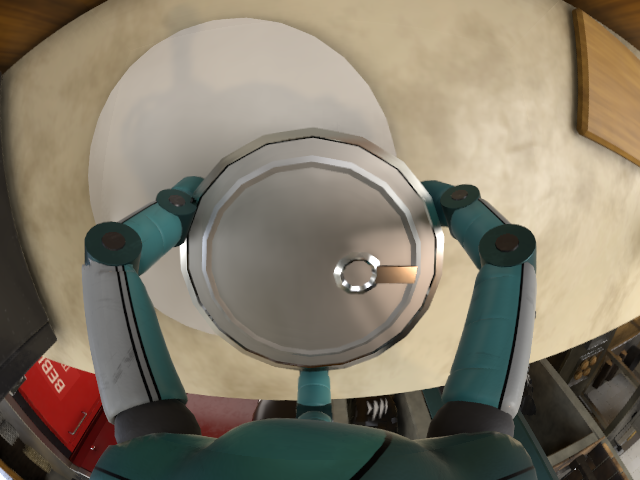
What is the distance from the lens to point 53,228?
0.21 m

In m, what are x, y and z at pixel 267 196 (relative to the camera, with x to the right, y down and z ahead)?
(-0.019, -0.016, 0.101)

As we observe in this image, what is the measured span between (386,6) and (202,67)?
0.458 feet

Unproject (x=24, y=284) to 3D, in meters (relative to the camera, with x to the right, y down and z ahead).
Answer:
(-0.357, 0.054, 0.200)

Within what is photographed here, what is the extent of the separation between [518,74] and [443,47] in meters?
0.07

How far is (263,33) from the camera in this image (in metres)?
0.15

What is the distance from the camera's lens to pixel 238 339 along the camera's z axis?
12.4 centimetres

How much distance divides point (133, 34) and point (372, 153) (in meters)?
0.23

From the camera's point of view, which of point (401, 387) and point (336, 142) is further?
point (401, 387)

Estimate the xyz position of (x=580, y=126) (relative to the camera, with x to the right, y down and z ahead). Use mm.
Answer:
(242, -105, 165)

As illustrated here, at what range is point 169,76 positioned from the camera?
15.6 centimetres

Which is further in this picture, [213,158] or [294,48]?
[213,158]

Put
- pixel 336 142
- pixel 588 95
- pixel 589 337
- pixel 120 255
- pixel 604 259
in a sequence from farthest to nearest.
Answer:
pixel 589 337
pixel 604 259
pixel 588 95
pixel 336 142
pixel 120 255

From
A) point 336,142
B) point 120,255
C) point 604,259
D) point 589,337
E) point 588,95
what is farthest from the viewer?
point 589,337

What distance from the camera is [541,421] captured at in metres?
1.10

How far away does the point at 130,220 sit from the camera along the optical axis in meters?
0.08

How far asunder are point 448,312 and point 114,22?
0.40m

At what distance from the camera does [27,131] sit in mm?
168

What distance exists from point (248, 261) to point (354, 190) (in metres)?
0.05

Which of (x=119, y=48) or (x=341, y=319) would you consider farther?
(x=119, y=48)

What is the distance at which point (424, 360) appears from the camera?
25.8cm

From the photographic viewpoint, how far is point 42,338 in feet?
0.71

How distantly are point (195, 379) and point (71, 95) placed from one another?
0.32 metres
